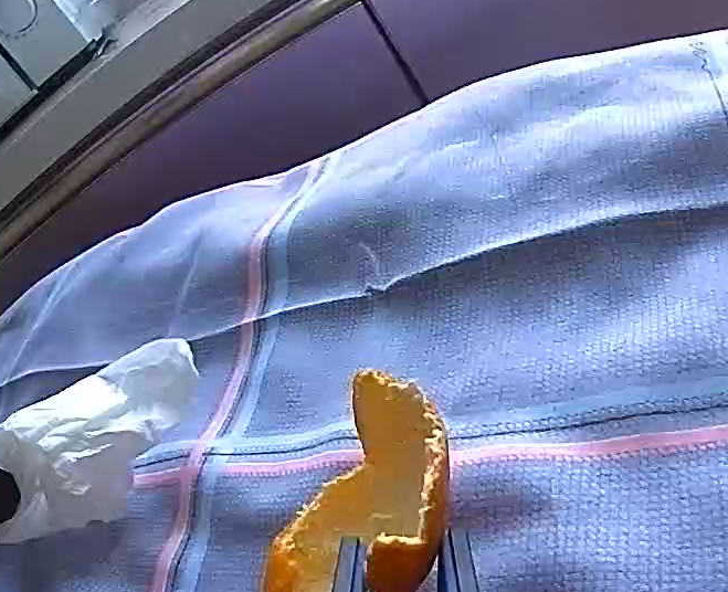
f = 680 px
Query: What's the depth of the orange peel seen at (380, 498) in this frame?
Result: 0.128 metres
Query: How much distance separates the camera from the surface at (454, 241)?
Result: 0.201 metres
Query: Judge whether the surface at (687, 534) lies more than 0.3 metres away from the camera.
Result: No
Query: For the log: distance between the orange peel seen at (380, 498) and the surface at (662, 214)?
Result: 0.105 metres
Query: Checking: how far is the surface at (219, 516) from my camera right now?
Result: 0.177 metres
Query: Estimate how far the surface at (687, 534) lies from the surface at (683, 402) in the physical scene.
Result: 0.030 metres
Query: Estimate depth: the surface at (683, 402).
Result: 0.130 metres
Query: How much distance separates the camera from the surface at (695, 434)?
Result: 0.124 metres
